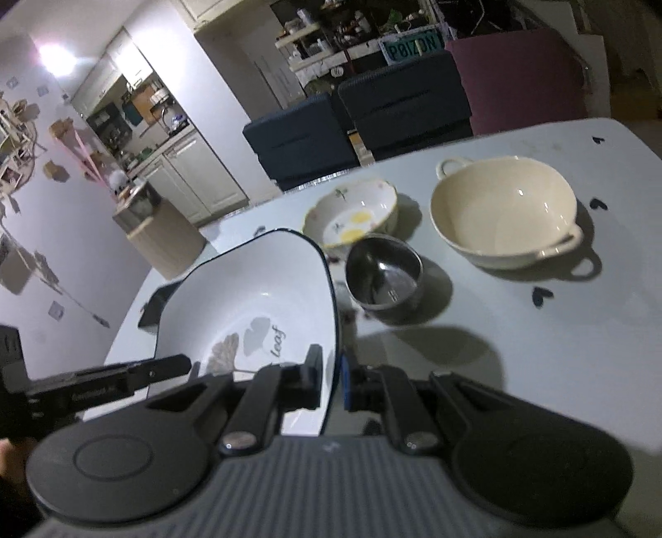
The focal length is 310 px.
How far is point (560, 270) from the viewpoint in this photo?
28.3cm

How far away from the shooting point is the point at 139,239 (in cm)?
57.3

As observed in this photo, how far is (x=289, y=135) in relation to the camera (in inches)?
36.85

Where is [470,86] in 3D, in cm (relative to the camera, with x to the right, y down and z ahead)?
(75.5, -108.5, 130.8)

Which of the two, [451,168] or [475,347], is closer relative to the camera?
[475,347]

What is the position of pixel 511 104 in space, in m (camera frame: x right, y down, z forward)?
(1.025, -1.036, 1.328)

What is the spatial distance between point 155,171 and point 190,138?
0.553 meters

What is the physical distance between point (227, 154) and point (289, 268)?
2.284 metres

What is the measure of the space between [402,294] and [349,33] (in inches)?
75.98

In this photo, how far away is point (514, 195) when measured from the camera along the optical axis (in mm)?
361

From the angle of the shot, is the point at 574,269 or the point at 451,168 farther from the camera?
the point at 451,168

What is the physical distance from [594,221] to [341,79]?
6.202 feet

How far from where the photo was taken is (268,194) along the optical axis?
2364mm

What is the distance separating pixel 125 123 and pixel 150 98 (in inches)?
39.86

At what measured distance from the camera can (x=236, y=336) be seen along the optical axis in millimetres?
222

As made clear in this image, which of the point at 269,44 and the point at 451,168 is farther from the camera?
the point at 269,44

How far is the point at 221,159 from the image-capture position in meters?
2.151

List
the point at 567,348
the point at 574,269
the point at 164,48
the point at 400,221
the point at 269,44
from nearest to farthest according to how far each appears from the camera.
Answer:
the point at 567,348 < the point at 574,269 < the point at 400,221 < the point at 164,48 < the point at 269,44

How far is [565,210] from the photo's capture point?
0.276 m

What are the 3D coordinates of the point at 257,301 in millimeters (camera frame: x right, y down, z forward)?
(-55, 13, 220)

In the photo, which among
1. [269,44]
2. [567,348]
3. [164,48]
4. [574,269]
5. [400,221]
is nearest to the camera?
[567,348]

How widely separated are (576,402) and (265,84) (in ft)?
8.531

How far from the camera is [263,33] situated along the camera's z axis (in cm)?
170.7
